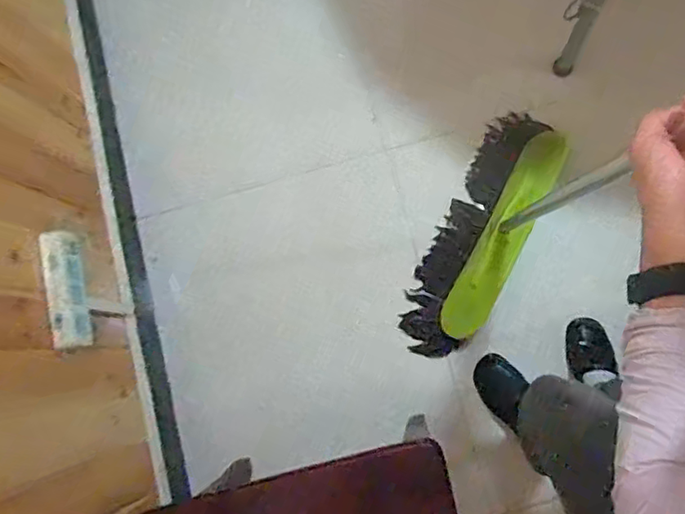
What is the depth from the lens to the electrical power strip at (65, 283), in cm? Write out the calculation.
Opposite edges: (57, 230), (75, 350)
Physical size across the line of sight ≈ 19.0 cm
Size in pixels = √((75 − 57)² + (350 − 230)²) = 121 px
Focal length ≈ 580 px
Distance from the camera = focal length × physical size / size in pixels = 580 × 19.0 / 121 = 91.1 cm
